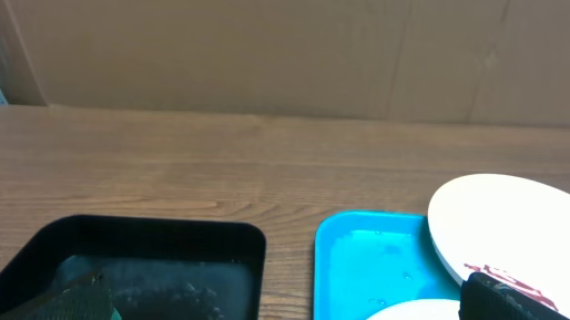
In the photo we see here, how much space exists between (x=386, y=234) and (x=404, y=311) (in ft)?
0.354

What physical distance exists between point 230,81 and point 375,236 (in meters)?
0.363

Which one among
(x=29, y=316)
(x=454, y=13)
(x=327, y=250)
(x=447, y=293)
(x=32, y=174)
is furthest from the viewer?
(x=454, y=13)

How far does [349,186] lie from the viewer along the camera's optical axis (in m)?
0.439

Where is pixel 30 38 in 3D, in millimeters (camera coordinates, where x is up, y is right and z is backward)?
(195, -406, -573)

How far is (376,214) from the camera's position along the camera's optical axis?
1.201ft

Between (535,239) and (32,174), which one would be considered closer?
(535,239)

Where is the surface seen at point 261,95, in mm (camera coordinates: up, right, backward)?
(108, -40, -607)

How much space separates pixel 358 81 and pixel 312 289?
381 millimetres

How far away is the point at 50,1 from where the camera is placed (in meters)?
0.540

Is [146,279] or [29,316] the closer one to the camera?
[29,316]

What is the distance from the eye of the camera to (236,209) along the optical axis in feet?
1.288

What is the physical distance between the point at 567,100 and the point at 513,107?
0.086 metres

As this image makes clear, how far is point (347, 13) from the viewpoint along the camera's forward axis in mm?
529

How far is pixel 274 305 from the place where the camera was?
0.289m

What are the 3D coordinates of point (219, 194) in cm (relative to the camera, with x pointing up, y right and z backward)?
(-4.0, -7.6, -41.6)

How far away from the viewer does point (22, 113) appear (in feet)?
1.951

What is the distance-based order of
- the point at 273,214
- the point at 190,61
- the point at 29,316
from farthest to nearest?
the point at 190,61 → the point at 273,214 → the point at 29,316

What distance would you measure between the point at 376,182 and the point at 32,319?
0.417 m

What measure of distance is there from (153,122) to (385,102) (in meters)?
0.381

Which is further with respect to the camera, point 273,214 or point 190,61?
point 190,61

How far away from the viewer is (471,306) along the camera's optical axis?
90 millimetres

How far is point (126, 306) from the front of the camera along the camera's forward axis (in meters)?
0.279
